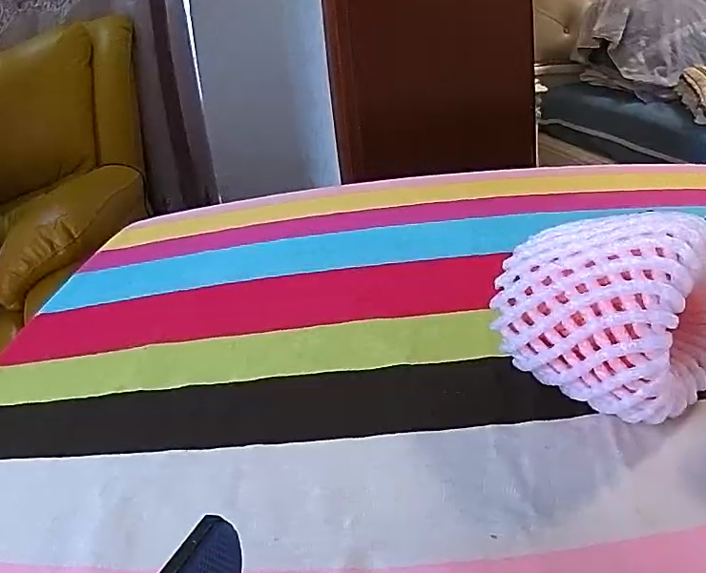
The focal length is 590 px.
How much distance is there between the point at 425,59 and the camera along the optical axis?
0.73 metres

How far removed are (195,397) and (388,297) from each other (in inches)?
4.56

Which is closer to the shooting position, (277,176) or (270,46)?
(270,46)

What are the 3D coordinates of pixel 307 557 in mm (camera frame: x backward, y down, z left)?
(-172, 84, 17)

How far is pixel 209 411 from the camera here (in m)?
0.25

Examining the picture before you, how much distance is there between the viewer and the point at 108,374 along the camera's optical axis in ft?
0.98

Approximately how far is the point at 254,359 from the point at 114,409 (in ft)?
0.24

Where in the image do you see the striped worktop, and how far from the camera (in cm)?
(299, 399), 24.9 cm

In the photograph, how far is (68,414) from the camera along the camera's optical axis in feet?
0.89

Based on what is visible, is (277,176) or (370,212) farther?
(277,176)

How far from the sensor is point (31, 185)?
1.34 meters

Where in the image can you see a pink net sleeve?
(614,313)

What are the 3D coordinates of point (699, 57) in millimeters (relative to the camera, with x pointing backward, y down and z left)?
(-1431, -720, -975)

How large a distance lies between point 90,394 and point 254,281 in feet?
0.41

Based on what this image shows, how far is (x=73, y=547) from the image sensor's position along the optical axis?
189mm

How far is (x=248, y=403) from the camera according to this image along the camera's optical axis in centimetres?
25.3

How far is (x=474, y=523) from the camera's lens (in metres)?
0.17

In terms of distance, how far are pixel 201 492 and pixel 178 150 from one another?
5.282 feet
